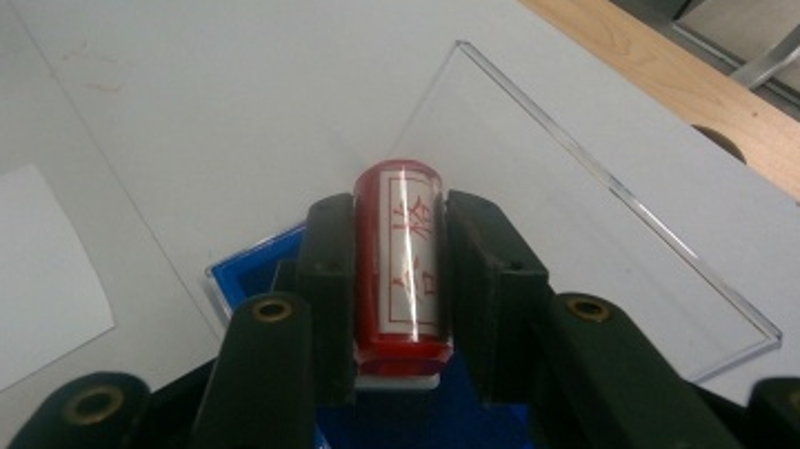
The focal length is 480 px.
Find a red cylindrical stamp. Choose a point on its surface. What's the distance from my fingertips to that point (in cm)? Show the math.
Where the fingertips would meet: pixel (395, 234), depth ≈ 11.2 cm
Red cylindrical stamp: pixel (401, 336), depth ≈ 8.5 cm
Ahead = object depth − fingertip depth = 8.5 − 11.2 = -2.7 cm
Right of the fingertips ≈ -0.1 cm
Down from the fingertips ≈ 1.6 cm
Straight-line distance = √(ahead² + right² + down²) = √((-2.7)² + (-0.1)² + 1.6²) = 3.1 cm
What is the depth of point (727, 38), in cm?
139.5
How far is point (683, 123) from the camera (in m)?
0.300
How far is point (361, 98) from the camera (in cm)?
28.9
